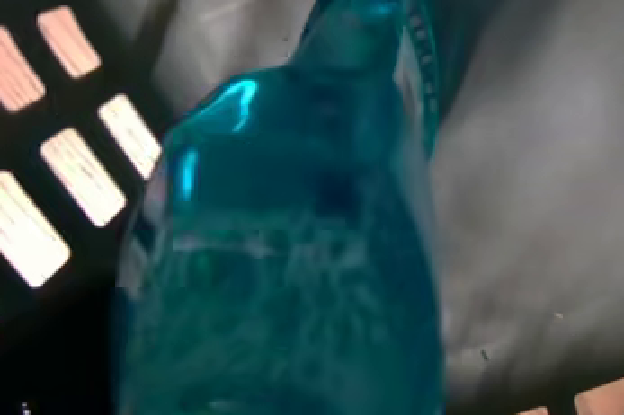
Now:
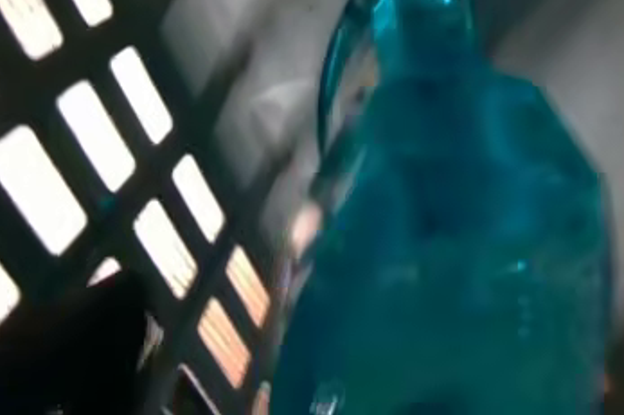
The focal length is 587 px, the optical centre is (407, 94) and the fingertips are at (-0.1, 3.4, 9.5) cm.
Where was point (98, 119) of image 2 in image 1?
[87, 165]
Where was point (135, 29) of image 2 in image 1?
[126, 79]
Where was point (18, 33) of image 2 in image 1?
out of view
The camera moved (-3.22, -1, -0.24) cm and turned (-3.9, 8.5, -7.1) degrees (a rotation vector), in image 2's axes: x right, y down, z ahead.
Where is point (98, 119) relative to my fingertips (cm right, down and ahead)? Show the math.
Same point in image 1: (87, 165)
Lens distortion: small
Without the rotation = (87, 165) rotated by (3.9, -8.5, 7.1) degrees = (-40, 80)
Shift in x = -40 - 98 = -138 px
Pixels from centre = -40 - 407 = -447 px
Depth = (focal length * move right - pixels from centre * move ahead) / shift = (587 * (-3.22) - (-447) * (-0.24)) / (-138) = (-1890.14 - 107.28) / (-138) = -1997.42 / (-138) = 14.5 cm
Right of the camera = (x - centre x) * depth / focal length = (98 - 407) * 14.5 / 587 = -7.6 cm
Down from the camera = (y - centre y) * depth / focal length = (119 - 94) * 14.5 / 587 = 0.6 cm
From the fingertips = (right, down, depth) - fingertips = (-7.6, 0.6, 14.5) - (-0.1, 3.4, 9.5) = (-7.5, -2.8, 5.0) cm
If I closed now, would that point be between the fingertips? no
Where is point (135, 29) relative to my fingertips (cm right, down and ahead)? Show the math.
Same point in image 1: (126, 79)
Lens distortion: small
Without the rotation = (126, 79) rotated by (3.9, -8.5, 7.1) degrees = (15, -8)
Shift in x = 15 - 135 = -120 px
Pixels from centre = 15 - 407 = -392 px
Depth = (focal length * move right - pixels from centre * move ahead) / shift = (587 * (-3.22) - (-392) * (-0.24)) / (-120) = (-1890.14 - 94.08) / (-120) = -1984.22 / (-120) = 16.5 cm
Right of the camera = (x - centre x) * depth / focal length = (135 - 407) * 16.5 / 587 = -7.6 cm
Down from the camera = (y - centre y) * depth / focal length = (29 - 94) * 16.5 / 587 = -1.8 cm
From the fingertips = (right, down, depth) - fingertips = (-7.6, -1.8, 16.5) - (-0.1, 3.4, 9.5) = (-7.5, -5.2, 7.0) cm
If I closed now, would that point be between the fingertips? no
